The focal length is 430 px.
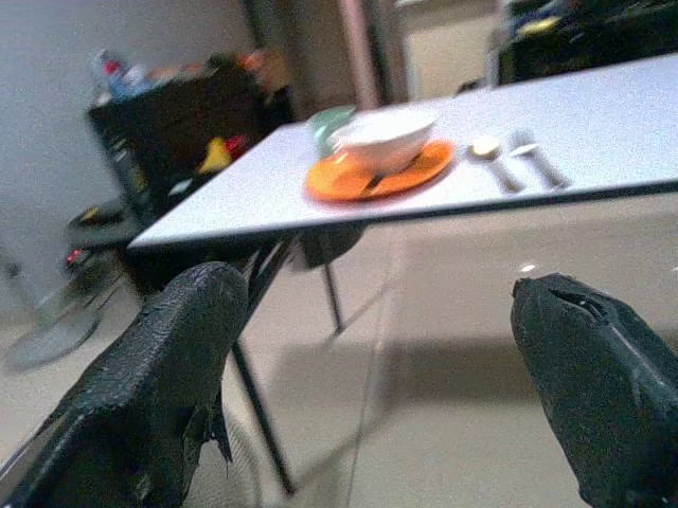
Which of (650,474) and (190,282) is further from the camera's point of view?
(190,282)

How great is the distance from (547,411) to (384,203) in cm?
46.6

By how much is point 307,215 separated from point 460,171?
21.4 cm

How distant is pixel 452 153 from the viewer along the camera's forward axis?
2.010 ft

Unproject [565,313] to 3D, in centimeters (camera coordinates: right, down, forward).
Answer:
(4.1, 1.1, 8.0)

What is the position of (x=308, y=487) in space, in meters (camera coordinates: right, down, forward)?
(-0.076, 0.521, 0.961)

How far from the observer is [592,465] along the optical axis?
0.071m

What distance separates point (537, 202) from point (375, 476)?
0.735 m

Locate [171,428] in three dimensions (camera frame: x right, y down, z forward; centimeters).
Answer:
(-2.6, 2.7, 6.6)

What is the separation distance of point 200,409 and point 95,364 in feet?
0.067

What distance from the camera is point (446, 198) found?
51.6cm

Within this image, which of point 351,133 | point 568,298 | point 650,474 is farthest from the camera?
point 351,133

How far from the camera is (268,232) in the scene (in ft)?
1.862

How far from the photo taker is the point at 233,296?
93 millimetres

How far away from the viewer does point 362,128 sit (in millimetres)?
676

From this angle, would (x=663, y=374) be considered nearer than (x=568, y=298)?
Yes

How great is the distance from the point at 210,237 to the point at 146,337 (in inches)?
21.70

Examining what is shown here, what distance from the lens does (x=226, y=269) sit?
9.1 cm

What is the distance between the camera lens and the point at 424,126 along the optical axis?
581mm

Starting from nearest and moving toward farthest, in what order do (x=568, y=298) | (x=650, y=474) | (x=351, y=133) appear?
(x=650, y=474), (x=568, y=298), (x=351, y=133)

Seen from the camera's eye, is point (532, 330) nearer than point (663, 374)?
No

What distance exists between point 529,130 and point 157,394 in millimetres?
720

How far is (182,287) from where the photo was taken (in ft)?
0.262
